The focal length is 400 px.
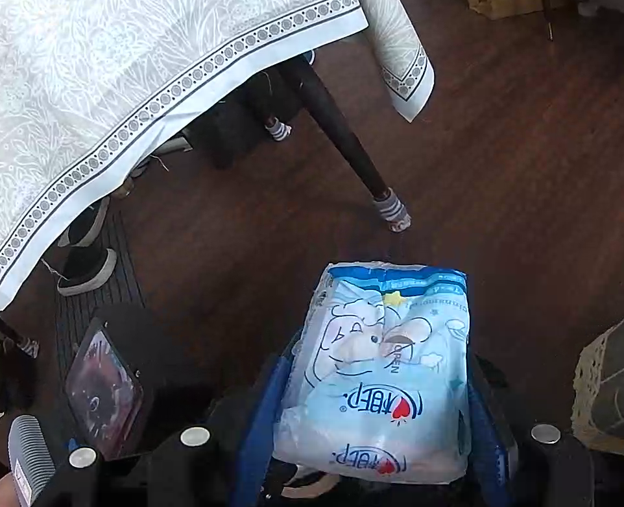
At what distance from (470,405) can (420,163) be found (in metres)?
0.83

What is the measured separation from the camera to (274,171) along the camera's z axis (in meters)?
1.05

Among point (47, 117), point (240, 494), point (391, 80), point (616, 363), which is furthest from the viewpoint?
point (391, 80)

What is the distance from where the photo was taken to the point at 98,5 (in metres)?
0.27

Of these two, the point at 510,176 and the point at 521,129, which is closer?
the point at 510,176

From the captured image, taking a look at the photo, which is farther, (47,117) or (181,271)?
(181,271)

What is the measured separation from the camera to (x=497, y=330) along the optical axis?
0.57m

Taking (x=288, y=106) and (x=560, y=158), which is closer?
(x=560, y=158)

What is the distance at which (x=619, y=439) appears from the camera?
0.525ft

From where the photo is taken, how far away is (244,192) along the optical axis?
104.5 cm

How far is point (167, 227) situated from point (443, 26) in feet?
3.93

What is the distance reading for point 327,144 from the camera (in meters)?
1.03

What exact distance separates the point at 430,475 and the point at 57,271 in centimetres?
151.9

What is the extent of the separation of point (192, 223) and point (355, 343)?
100.5 cm

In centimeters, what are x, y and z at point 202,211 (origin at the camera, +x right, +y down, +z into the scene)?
(-30.6, -11.4, 107.4)

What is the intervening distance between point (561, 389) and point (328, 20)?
1.894 feet

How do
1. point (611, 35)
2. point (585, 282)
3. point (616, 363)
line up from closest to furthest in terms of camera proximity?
point (616, 363)
point (585, 282)
point (611, 35)

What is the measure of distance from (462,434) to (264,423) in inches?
1.99

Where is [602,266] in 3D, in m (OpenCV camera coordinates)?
(0.492, 0.022, 0.548)

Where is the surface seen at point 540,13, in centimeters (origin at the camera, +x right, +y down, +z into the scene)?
(83.0, -92.6, 112.6)

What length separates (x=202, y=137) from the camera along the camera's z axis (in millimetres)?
1050

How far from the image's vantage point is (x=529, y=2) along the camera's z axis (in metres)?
1.11

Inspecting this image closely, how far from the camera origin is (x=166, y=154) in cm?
140.5
